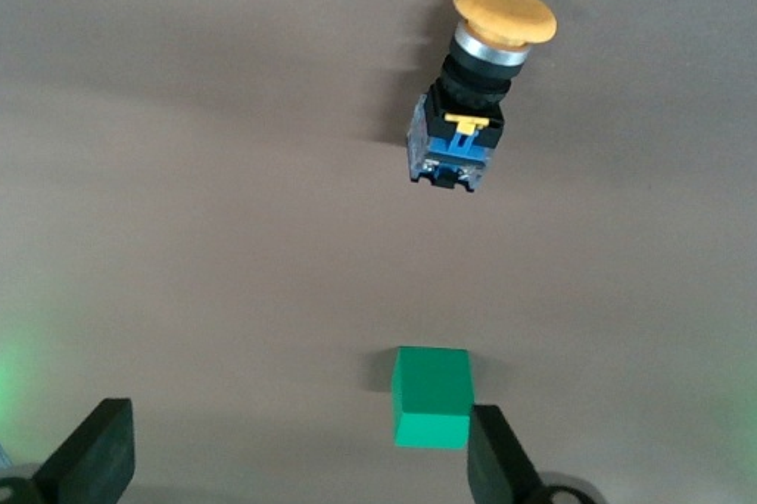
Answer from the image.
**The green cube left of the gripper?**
no

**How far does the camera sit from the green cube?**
It's 37.8 cm away.

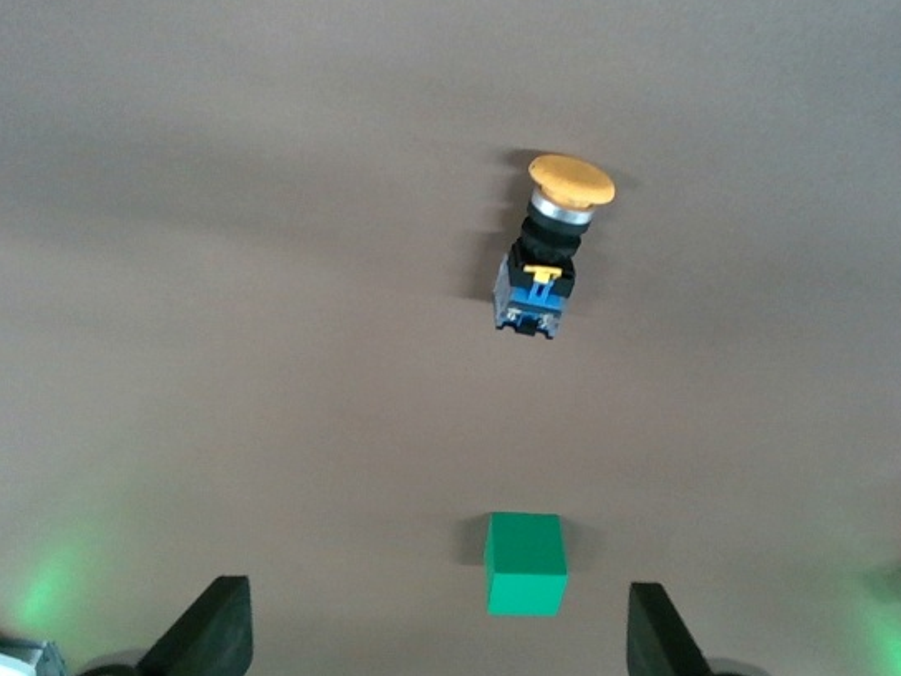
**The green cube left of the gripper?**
no

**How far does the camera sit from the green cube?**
It's 42.4 cm away.

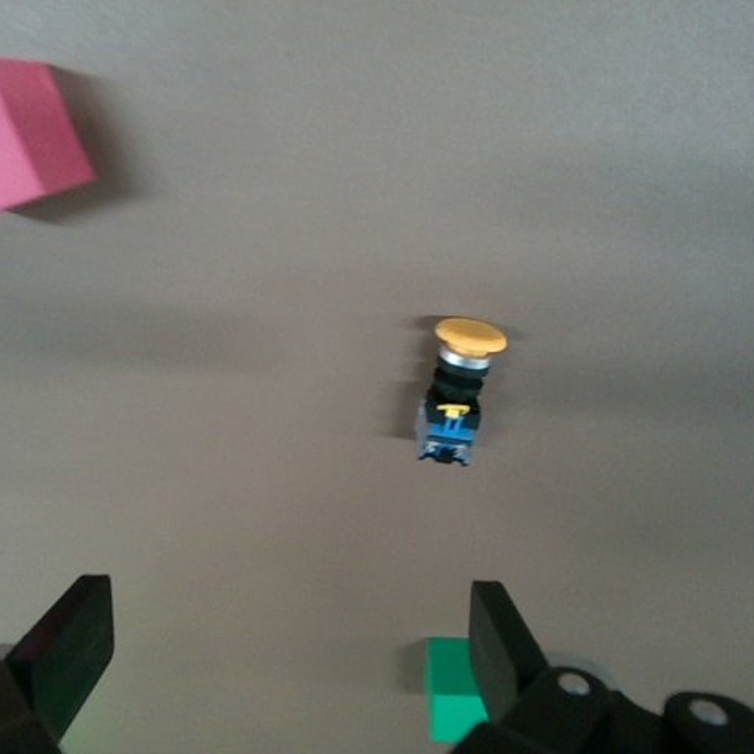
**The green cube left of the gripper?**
no

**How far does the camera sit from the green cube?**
It's 41.7 cm away.

